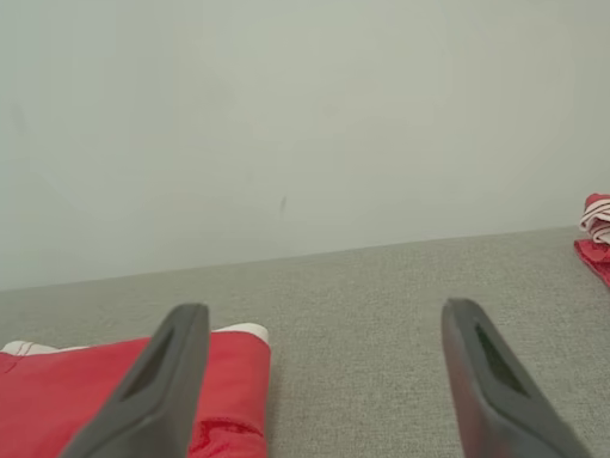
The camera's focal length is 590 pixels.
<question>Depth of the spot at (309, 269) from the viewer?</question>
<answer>The spot at (309, 269) sits 45.7 cm from the camera.</answer>
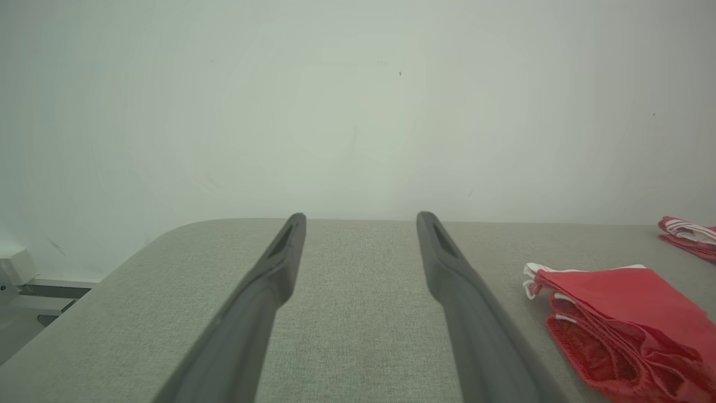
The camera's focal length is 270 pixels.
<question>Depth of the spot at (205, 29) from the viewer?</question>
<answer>The spot at (205, 29) sits 48.8 cm from the camera.</answer>
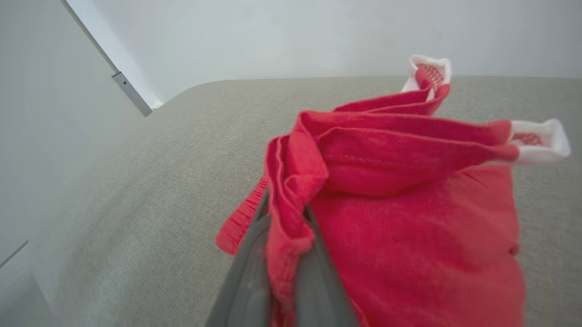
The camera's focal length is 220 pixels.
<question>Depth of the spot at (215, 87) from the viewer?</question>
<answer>The spot at (215, 87) sits 49.9 cm from the camera.</answer>
